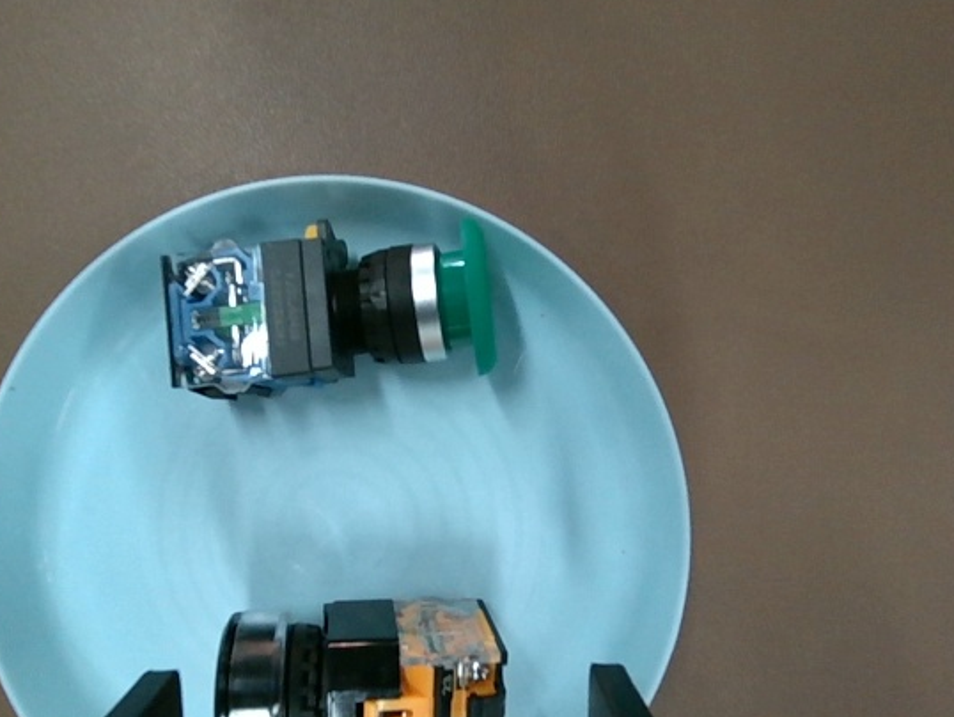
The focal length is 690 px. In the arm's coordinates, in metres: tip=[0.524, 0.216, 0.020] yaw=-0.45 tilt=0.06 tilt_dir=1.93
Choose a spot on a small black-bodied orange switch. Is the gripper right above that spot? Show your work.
Small black-bodied orange switch: pixel (366, 684)
Where the gripper would land: (389, 681)
Error right in the image: about -0.005 m
Error up in the image: about 0.003 m
Image right, in the arm's axes = (cos(yaw), sin(yaw)) = (cos(-0.45), sin(-0.45)) = (0.900, -0.435)
Image up, in the arm's axes = (-sin(yaw), cos(yaw)) = (0.435, 0.900)
Move = error right * image right + error up * image up = -0.005 * (0.900, -0.435) + 0.003 * (0.435, 0.900) = (-0.003, 0.005) m
New position = tip + move = (0.524, 0.216) + (-0.003, 0.005) = (0.521, 0.221) m
Distance to move = sqrt((-0.003)^2 + 0.005^2) = 0.006 m
Lined up (within 0.02 m)? 0.006 < 0.02, so yes
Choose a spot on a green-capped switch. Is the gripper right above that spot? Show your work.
Green-capped switch: pixel (327, 309)
Where the gripper would land: (389, 681)
Error right in the image: about -0.013 m
Error up in the image: about 0.088 m
Image right, in the arm's axes = (cos(yaw), sin(yaw)) = (cos(-0.45), sin(-0.45)) = (0.900, -0.435)
Image up, in the arm's axes = (-sin(yaw), cos(yaw)) = (0.435, 0.900)
Move = error right * image right + error up * image up = -0.013 * (0.900, -0.435) + 0.088 * (0.435, 0.900) = (0.027, 0.085) m
New position = tip + move = (0.524, 0.216) + (0.027, 0.085) = (0.551, 0.301) m
Distance to move = sqrt(0.027^2 + 0.085^2) = 0.089 m
Lined up (within 0.02 m)? 0.089 >= 0.02, so no
